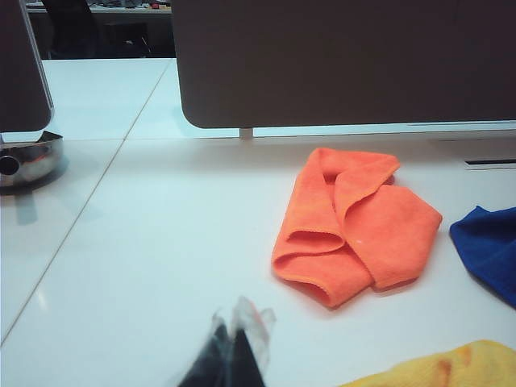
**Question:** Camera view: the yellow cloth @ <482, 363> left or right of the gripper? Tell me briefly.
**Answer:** Hmm, right.

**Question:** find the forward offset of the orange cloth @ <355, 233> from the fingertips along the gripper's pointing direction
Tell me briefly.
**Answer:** 0.236 meters more.

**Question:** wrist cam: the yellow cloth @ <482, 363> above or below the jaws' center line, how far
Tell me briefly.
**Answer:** I'd say 0.113 meters down.

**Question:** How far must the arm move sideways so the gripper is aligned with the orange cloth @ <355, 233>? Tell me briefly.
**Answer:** 0.098 meters to the right, more or less.

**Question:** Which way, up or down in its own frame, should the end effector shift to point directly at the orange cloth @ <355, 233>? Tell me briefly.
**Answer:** The gripper should go down.

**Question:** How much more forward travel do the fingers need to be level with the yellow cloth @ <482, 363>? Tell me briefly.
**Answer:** Estimated 0.078 meters.

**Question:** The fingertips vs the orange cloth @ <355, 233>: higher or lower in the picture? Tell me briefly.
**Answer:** The fingertips are lower in the picture.

